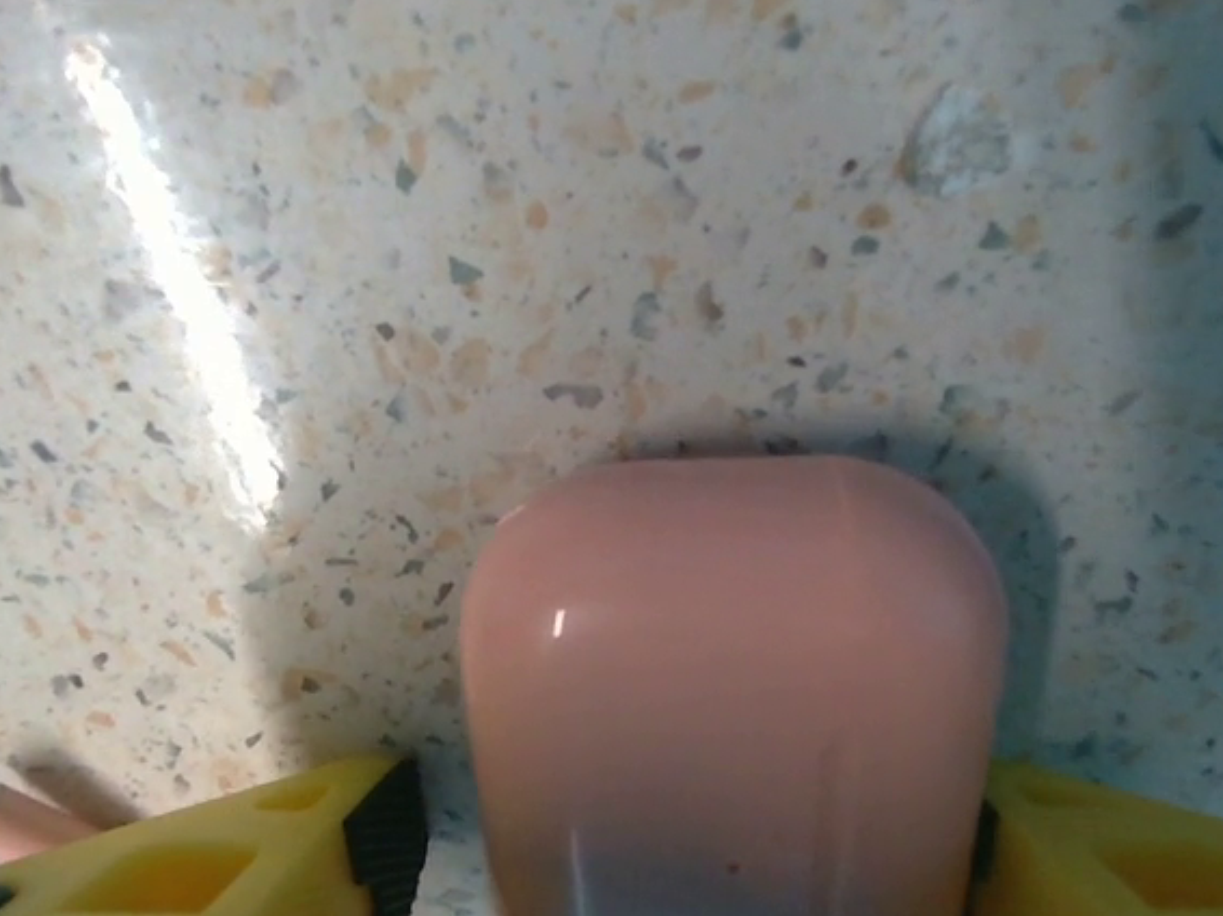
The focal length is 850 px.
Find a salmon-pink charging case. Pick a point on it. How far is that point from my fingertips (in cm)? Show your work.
Where the fingertips would meet: pixel (666, 793), depth ≈ 9.3 cm
Salmon-pink charging case: pixel (733, 664), depth ≈ 6.1 cm
Forward = object depth − fingertip depth = 6.1 − 9.3 = -3.2 cm
Right of the fingertips ≈ 0.4 cm
Down from the fingertips ≈ -2.1 cm
Distance = √(forward² + right² + down²) = √((-3.2)² + 0.4² + (-2.1)²) = 3.8 cm
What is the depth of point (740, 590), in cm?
6.1
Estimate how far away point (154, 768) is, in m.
0.09
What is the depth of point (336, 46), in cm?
6.4
